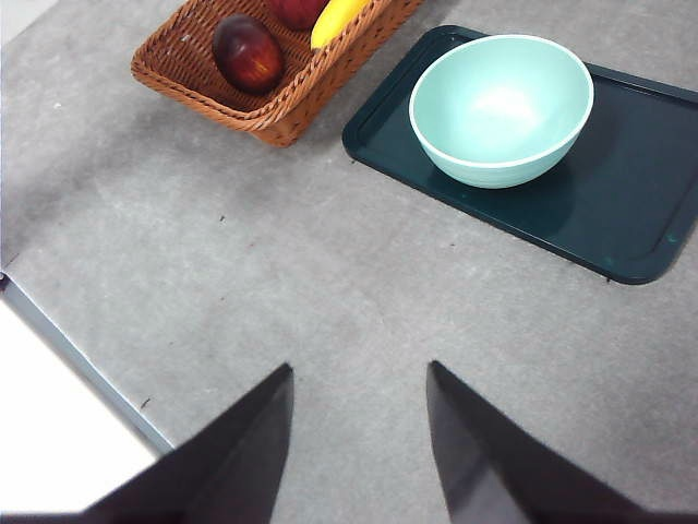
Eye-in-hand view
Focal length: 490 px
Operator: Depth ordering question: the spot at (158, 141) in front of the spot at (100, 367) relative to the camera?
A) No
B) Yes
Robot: A) No
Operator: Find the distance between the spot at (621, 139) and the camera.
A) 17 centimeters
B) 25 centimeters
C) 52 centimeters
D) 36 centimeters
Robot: D) 36 centimeters
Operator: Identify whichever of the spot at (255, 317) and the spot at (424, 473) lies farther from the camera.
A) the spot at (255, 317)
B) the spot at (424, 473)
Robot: A) the spot at (255, 317)
